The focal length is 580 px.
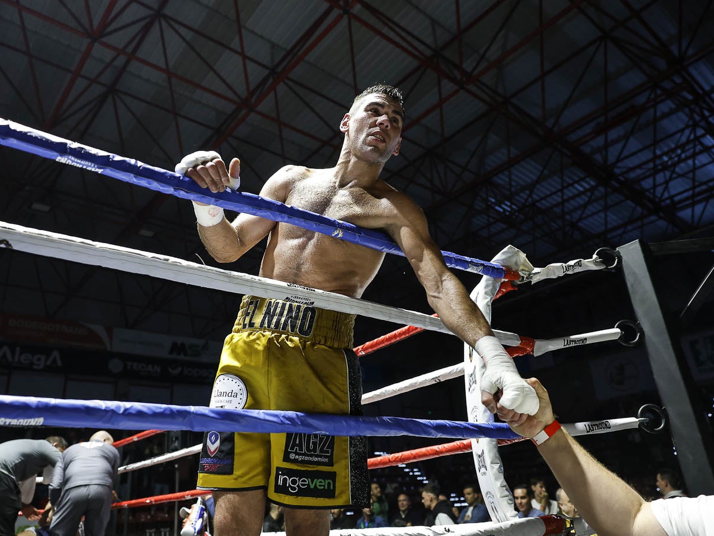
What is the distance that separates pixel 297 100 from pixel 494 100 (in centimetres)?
271

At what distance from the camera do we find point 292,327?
1.50 metres

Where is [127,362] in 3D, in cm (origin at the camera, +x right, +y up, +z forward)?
(-455, -187, 1143)

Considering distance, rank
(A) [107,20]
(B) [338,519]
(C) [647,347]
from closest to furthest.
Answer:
(C) [647,347], (A) [107,20], (B) [338,519]

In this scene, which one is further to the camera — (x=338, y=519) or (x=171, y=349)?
(x=171, y=349)

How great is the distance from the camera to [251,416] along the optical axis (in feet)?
3.31

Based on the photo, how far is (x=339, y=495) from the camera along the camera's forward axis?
1.38 metres

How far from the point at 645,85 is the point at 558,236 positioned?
5.00 m

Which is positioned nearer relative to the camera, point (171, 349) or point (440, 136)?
point (440, 136)

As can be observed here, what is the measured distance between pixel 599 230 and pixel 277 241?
11355 millimetres

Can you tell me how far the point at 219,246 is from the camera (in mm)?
1628

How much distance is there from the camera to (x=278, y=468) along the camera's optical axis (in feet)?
4.42

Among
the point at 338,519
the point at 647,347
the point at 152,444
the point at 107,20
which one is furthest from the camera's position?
the point at 152,444

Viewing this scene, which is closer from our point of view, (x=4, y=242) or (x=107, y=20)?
(x=4, y=242)

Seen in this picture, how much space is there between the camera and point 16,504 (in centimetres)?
305

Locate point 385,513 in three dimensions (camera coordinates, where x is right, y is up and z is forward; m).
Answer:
(0.33, -2.91, 6.82)

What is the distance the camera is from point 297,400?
144cm

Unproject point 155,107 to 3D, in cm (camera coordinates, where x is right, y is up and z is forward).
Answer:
(-274, 219, 788)

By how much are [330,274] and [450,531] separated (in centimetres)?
72

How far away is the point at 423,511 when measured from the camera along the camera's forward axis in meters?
9.43

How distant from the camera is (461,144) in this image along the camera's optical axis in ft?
30.9

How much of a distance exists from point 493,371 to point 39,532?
3.51 metres

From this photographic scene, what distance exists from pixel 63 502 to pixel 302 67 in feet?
19.4
